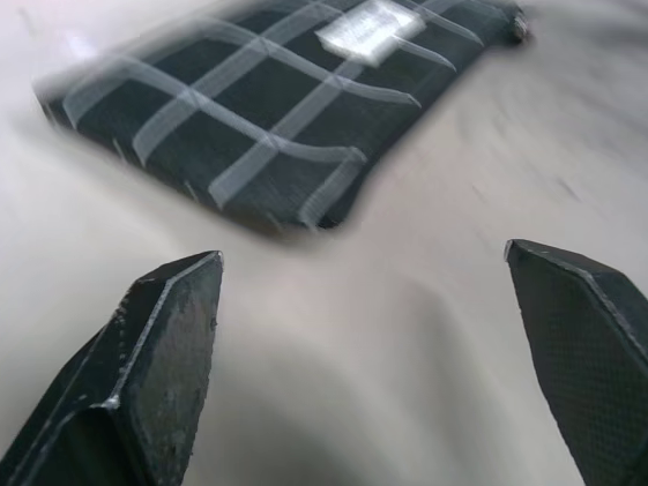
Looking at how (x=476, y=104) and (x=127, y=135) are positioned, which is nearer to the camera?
(x=127, y=135)

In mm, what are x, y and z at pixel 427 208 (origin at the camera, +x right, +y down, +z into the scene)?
(36, -12, 155)

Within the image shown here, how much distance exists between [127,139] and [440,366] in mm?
129

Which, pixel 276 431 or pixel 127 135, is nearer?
pixel 276 431

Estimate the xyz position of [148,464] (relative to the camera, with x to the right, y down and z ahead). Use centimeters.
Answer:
(-2.4, 3.0, 6.1)

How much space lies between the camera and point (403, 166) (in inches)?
6.64

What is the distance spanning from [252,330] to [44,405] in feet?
0.205

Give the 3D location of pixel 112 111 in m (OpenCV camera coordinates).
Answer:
(-0.080, -0.050, 0.171)

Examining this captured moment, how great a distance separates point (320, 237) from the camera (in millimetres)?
141

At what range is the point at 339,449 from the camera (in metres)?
0.100

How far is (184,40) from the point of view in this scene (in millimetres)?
213

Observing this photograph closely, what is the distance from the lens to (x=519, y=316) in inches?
5.03

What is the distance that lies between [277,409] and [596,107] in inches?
8.04

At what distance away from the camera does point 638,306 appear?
2.58 inches

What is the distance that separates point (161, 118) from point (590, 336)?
0.157 metres

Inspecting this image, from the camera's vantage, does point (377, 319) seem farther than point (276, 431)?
Yes

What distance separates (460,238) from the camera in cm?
14.7

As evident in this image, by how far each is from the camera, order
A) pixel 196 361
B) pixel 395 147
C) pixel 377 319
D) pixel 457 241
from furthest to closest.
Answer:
1. pixel 395 147
2. pixel 457 241
3. pixel 377 319
4. pixel 196 361

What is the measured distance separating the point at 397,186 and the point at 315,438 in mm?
91

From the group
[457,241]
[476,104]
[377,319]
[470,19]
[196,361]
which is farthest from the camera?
[470,19]

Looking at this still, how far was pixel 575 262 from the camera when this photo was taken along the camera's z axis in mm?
78

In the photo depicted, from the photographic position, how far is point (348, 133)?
0.177m
